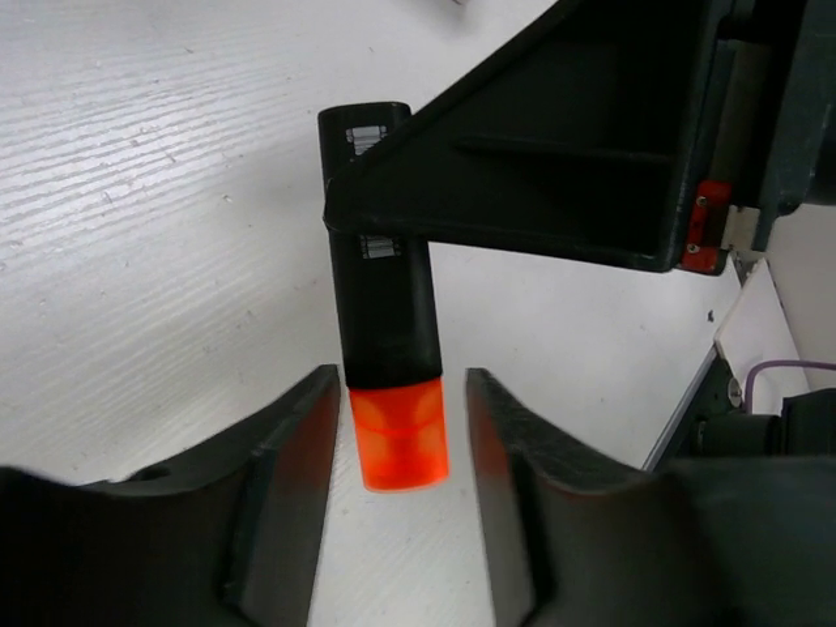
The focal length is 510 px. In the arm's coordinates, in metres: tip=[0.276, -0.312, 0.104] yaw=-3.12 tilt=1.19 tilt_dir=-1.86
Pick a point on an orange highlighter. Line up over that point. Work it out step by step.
Orange highlighter: at (382, 273)
Spot straight below the gripper: (401, 376)
Gap right in the image ≈ -0.016 m
Gap up in the image ≈ 0.024 m
Image right, in the arm's axes = (cos(yaw), sin(yaw)) = (cos(-3.12), sin(-3.12)) = (-1.000, -0.022)
Image up, in the arm's axes = (-sin(yaw), cos(yaw)) = (0.022, -1.000)
Move = gap right × image right + gap up × image up = -0.016 × (-1.000, -0.022) + 0.024 × (0.022, -1.000) = (0.017, -0.024) m
Goal = tip + move = (0.276, -0.312) + (0.017, -0.024) = (0.293, -0.336) m
Distance to move = √(0.017² + (-0.024)²) = 0.029 m
Lined up before moving (within 0.02 m)? 0.029 ≥ 0.02, so no
